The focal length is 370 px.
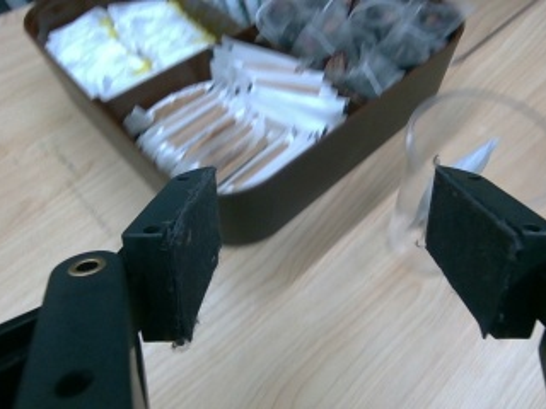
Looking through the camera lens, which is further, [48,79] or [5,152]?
[48,79]

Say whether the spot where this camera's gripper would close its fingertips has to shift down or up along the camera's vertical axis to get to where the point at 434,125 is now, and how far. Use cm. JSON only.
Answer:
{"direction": "up", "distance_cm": 4.2}

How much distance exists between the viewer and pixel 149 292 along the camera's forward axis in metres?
0.080

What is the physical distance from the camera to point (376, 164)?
0.272m

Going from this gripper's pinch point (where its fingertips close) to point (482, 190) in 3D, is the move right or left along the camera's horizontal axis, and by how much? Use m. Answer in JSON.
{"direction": "right", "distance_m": 0.035}

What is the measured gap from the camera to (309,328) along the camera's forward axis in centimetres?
21.2

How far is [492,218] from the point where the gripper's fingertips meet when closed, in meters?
0.044

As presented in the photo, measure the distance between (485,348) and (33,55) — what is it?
44.2 centimetres

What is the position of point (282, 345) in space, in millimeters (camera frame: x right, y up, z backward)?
(6, -79, -209)

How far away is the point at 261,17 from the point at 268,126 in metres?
0.094

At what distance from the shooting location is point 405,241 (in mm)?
219

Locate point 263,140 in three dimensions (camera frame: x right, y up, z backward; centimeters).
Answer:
(-0.5, 3.8, -22.4)

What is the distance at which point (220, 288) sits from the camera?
0.749 feet

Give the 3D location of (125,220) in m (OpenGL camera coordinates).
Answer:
(-0.099, -0.011, -0.258)

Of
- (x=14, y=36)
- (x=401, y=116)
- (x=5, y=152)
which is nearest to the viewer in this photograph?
(x=401, y=116)

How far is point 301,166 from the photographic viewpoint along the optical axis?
0.682 ft

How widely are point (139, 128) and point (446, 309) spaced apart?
0.728 ft

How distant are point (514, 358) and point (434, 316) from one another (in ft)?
0.154

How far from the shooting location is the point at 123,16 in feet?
1.073

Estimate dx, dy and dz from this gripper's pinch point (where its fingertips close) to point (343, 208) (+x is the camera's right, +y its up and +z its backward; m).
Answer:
(0.031, -0.001, -0.142)

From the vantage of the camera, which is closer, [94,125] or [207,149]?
[207,149]

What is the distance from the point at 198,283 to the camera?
0.094m

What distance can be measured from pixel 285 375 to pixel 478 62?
32.0 centimetres

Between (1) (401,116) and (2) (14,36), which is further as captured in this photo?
(2) (14,36)

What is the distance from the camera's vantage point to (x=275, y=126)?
232 millimetres

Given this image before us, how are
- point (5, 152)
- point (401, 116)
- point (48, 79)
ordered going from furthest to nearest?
point (48, 79), point (5, 152), point (401, 116)
